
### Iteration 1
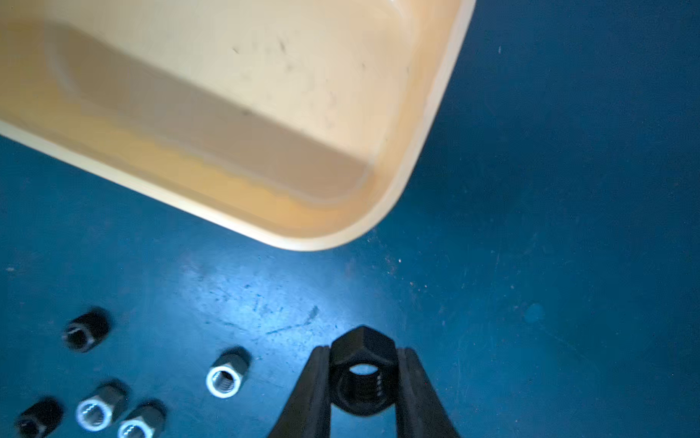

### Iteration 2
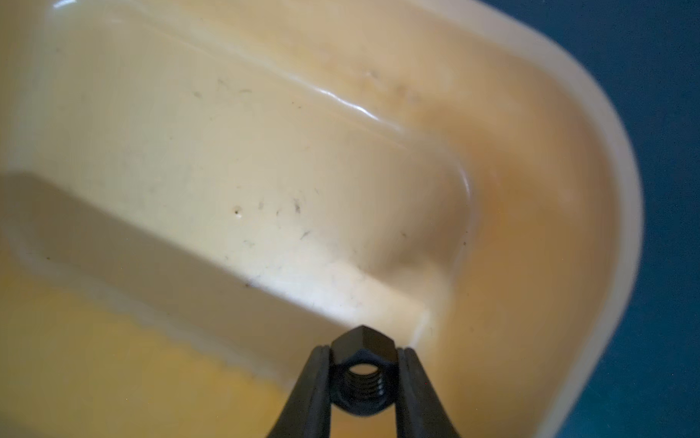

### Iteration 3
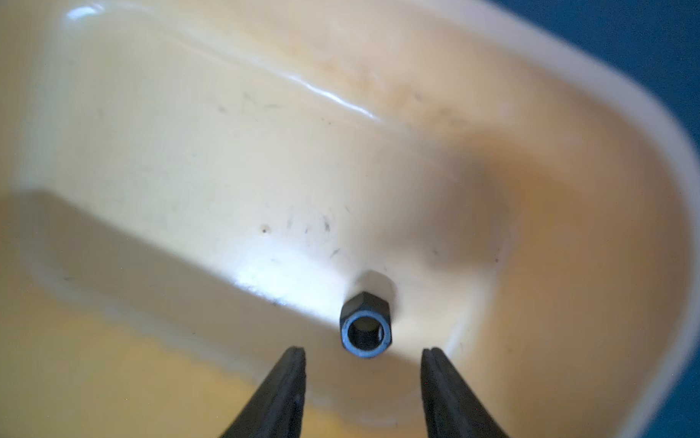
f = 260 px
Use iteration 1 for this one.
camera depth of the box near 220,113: 0.175 m
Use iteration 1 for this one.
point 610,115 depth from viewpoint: 0.173 m
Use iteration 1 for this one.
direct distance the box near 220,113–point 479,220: 0.192 m
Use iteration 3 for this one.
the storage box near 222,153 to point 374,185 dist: 0.074 m
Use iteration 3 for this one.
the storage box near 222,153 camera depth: 0.124 m
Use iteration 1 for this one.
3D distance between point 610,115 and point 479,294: 0.148 m
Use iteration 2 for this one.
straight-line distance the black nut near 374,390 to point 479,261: 0.075 m
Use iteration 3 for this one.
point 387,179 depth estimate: 0.121 m
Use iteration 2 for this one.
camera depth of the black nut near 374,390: 0.084 m
